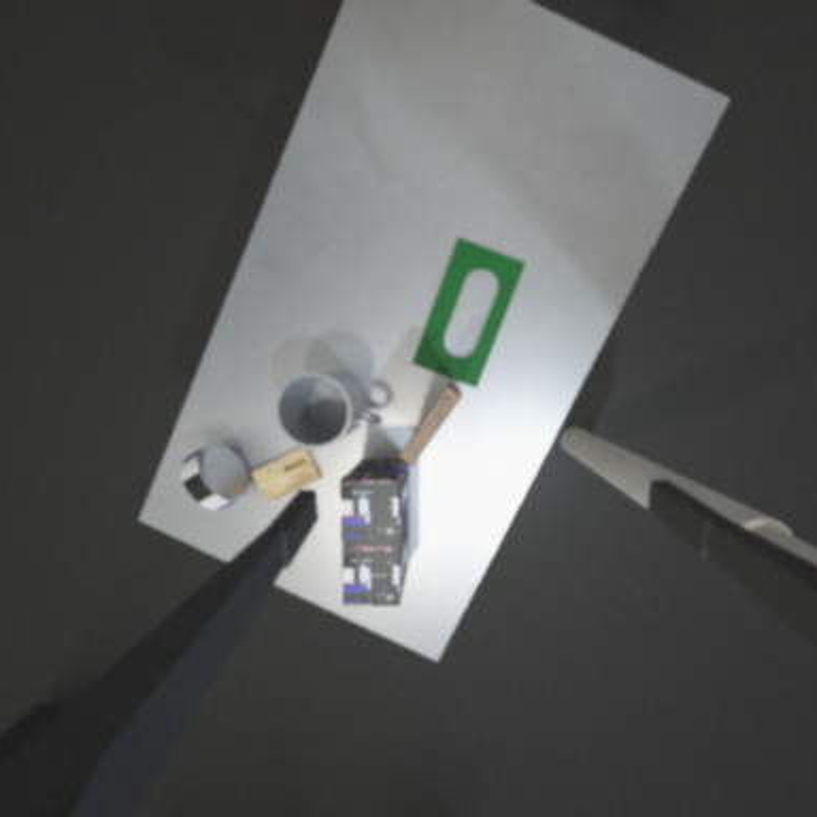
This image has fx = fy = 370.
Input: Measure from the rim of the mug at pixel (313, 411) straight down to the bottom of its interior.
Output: 0.092m
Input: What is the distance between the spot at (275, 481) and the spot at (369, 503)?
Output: 0.182m
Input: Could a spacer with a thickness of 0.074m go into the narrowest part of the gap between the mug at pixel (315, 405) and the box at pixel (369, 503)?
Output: No
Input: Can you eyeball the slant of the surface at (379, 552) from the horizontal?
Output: 0°
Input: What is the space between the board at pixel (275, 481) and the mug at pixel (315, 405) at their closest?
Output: 0.032m
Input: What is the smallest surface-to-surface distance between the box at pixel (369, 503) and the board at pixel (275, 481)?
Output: 0.056m
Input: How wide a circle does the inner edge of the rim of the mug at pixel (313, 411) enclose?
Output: 0.083m
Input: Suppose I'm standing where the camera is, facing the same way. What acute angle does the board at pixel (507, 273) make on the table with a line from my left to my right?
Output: 70°
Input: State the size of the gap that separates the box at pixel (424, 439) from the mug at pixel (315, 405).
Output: 0.041m
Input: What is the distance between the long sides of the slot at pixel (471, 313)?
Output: 0.046m
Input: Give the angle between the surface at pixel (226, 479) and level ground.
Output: 89°
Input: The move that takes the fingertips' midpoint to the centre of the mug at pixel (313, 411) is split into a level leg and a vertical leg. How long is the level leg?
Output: 0.173m
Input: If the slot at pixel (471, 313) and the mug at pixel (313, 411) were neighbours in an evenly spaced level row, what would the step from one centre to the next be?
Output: 0.225m
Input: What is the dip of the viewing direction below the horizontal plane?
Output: 81°
